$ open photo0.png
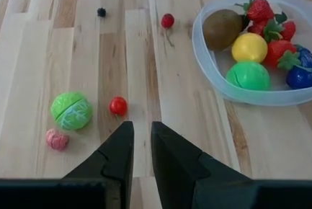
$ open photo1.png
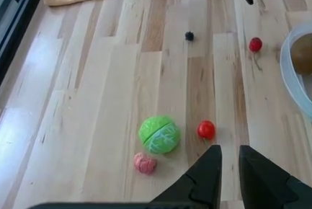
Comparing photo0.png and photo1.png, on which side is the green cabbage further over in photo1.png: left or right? right
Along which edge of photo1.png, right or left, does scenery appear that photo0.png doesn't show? left
